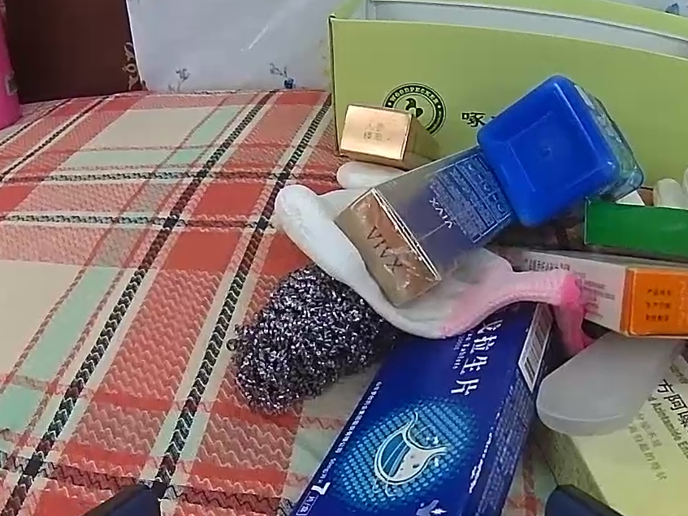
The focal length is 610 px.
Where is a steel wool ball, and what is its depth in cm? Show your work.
Location: (302, 337)
Endpoints: (251, 406), (354, 292)
Apparent span = √((354 − 251)² + (406 − 292)²) = 154 px
Actual span ≈ 5.4 cm
Distance from the camera = focal length × actual span ÷ apparent span = 610 × 5.4 ÷ 154 = 21.4 cm
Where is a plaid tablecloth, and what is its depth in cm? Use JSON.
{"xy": [51, 297], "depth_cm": 26.8}
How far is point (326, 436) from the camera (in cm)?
21.1
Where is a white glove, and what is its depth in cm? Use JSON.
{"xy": [326, 216], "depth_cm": 20.5}
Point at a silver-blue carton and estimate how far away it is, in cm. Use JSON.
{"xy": [426, 223], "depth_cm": 21.0}
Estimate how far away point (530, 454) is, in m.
0.200
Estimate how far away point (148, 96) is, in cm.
47.7
